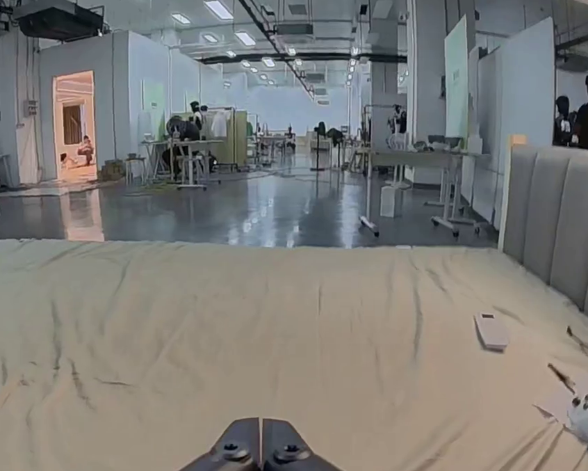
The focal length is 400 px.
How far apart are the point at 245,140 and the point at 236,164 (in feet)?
1.575

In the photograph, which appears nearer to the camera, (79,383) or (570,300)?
(79,383)

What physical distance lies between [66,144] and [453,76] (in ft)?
23.006

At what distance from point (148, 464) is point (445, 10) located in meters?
6.794

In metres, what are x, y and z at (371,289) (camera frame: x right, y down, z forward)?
(0.182, 0.124, 0.906)

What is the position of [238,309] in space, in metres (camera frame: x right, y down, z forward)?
(-0.112, 0.150, 0.780)

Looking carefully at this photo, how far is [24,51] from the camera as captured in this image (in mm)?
6113

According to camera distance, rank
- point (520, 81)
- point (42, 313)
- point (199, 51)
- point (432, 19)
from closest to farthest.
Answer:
point (42, 313)
point (520, 81)
point (432, 19)
point (199, 51)

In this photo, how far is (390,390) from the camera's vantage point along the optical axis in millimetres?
532

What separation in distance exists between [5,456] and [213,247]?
92.0cm

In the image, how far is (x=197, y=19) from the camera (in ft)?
23.211

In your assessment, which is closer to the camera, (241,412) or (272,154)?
(241,412)

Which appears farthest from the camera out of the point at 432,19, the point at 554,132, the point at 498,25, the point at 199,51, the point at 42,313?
the point at 199,51

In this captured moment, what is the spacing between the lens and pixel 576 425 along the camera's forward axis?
409 mm

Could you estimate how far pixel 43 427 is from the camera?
400mm

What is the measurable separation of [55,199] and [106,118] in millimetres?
2153

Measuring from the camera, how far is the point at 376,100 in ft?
23.395

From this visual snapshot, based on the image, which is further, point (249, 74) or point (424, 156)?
point (249, 74)

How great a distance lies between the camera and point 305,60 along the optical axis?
720.4cm

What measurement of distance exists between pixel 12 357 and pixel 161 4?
819.9 centimetres

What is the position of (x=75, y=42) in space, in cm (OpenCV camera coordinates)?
(-423.2, -390.5, 642.4)

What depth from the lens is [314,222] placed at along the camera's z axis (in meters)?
3.889

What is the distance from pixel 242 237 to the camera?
335.0 centimetres
